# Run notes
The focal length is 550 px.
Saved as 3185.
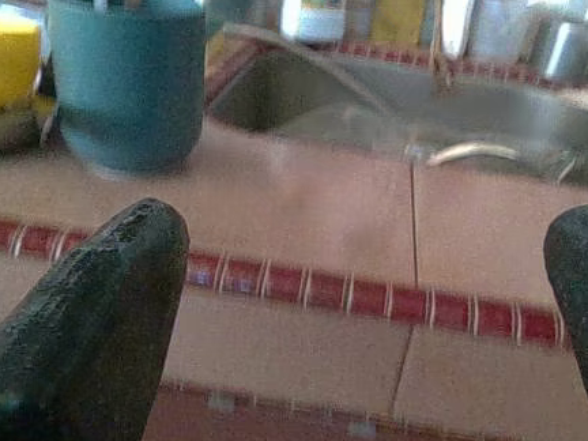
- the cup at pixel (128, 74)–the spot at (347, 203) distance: 14cm
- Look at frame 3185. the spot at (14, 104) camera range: 31cm
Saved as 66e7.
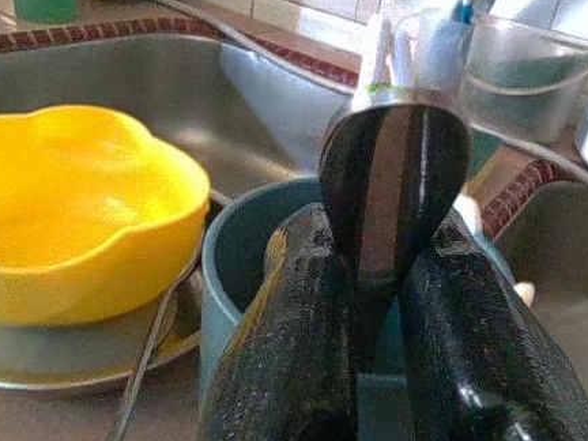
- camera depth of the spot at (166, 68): 67cm
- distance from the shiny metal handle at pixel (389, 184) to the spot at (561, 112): 42cm
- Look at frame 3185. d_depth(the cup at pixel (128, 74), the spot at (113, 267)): 21cm
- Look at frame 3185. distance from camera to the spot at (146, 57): 28cm
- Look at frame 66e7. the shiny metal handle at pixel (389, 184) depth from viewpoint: 8cm
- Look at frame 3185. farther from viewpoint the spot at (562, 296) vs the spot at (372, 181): the spot at (372, 181)
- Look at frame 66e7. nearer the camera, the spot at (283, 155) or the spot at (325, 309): the spot at (325, 309)
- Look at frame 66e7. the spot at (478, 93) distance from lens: 45cm
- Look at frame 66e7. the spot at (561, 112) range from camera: 44cm
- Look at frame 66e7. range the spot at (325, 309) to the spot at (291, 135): 58cm
